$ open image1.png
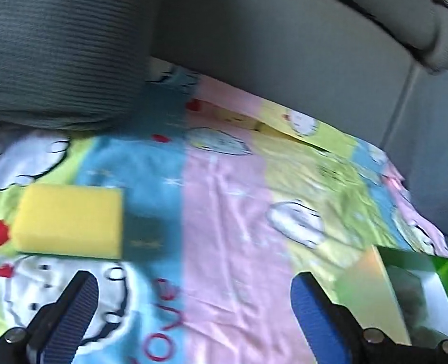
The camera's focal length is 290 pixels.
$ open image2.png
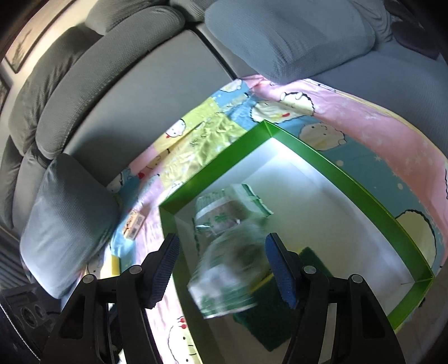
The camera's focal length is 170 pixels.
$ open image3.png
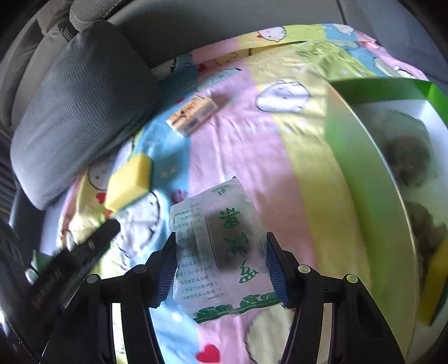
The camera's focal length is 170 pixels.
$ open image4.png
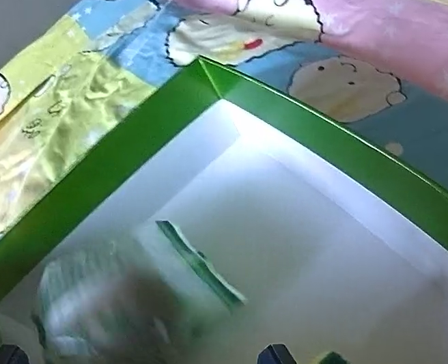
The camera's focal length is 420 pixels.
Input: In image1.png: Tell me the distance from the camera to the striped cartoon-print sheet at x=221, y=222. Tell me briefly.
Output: Roughly 31.7 cm from the viewpoint.
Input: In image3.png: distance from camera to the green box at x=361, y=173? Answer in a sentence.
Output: The green box at x=361, y=173 sits about 9.9 cm away.
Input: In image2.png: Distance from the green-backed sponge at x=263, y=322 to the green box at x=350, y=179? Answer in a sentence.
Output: My estimate is 14.2 cm.
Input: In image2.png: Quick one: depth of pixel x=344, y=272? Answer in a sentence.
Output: It's 13.6 cm away.
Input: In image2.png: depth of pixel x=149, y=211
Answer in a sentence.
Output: Pixel x=149, y=211 sits about 40.0 cm away.
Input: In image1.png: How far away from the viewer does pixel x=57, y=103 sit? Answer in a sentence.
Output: The depth is 28.0 cm.
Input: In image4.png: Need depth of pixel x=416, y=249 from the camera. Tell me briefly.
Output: 18.9 cm from the camera.
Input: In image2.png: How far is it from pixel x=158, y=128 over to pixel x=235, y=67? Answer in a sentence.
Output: That's roughly 33.8 cm.
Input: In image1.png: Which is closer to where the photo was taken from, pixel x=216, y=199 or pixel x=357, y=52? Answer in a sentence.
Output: It's pixel x=216, y=199.
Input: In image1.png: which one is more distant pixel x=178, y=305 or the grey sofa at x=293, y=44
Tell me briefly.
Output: Looks like the grey sofa at x=293, y=44.
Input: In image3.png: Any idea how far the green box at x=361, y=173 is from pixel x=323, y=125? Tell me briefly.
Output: roughly 9.5 cm
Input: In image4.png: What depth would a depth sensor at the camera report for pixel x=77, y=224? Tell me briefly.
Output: 23.8 cm from the camera.
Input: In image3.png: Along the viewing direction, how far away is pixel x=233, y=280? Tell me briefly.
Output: Maybe 9.7 cm.
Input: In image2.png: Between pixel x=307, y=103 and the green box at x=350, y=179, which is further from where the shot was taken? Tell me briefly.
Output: Probably pixel x=307, y=103.
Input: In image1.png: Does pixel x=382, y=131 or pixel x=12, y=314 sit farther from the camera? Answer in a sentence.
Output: It's pixel x=382, y=131.
